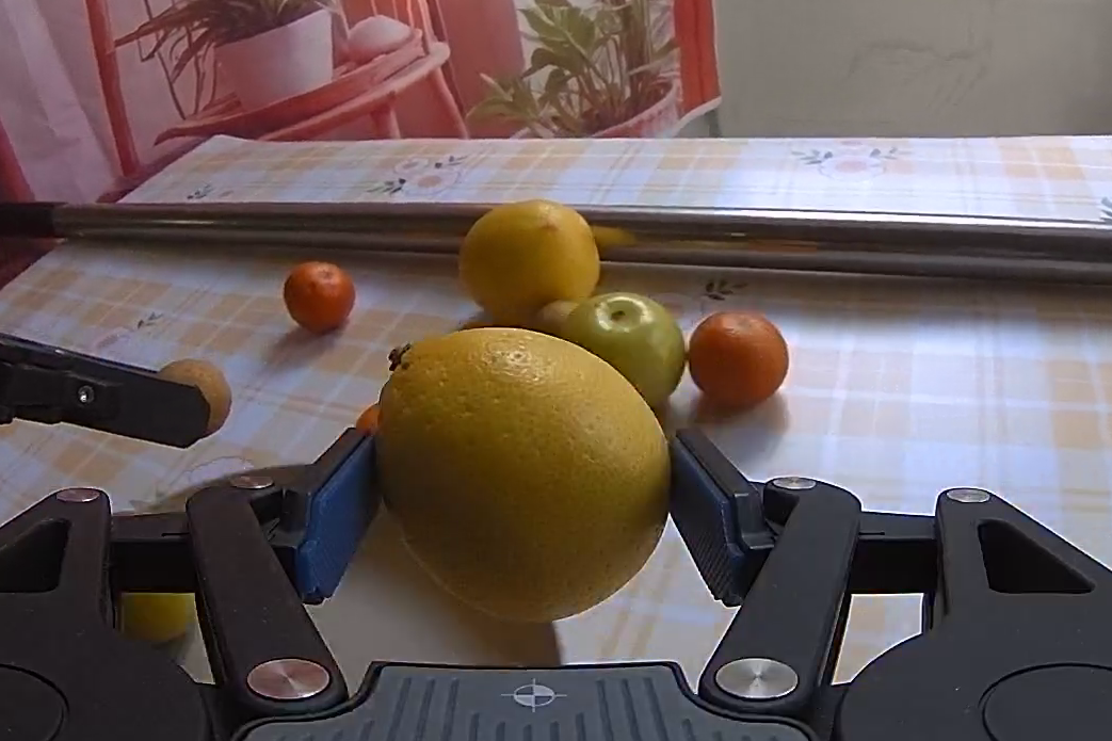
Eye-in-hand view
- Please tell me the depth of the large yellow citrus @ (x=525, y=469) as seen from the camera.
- Its depth is about 112 millimetres.
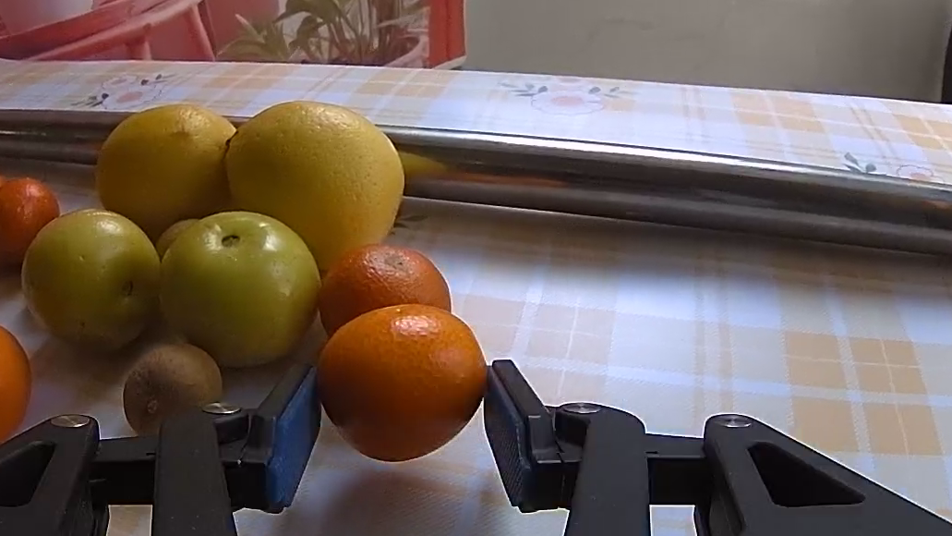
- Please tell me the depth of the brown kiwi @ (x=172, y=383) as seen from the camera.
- Its depth is about 172 millimetres.
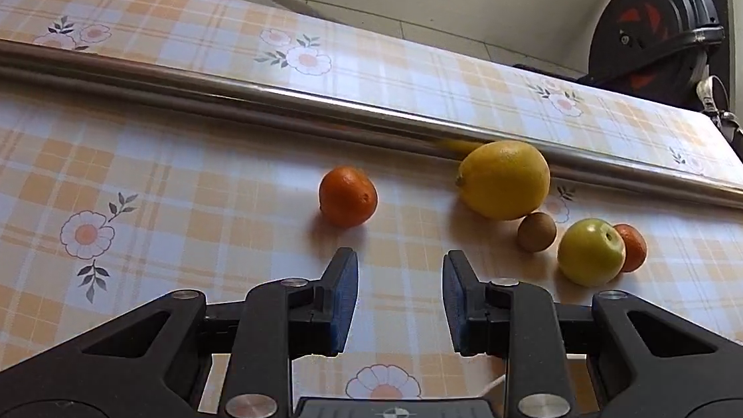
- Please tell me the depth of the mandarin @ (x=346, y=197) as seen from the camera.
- Its depth is about 278 millimetres.
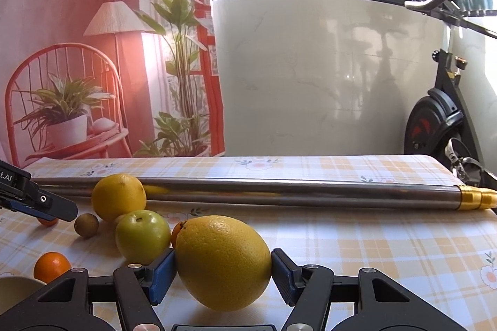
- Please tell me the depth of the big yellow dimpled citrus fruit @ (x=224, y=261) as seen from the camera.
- Its depth is about 114 millimetres.
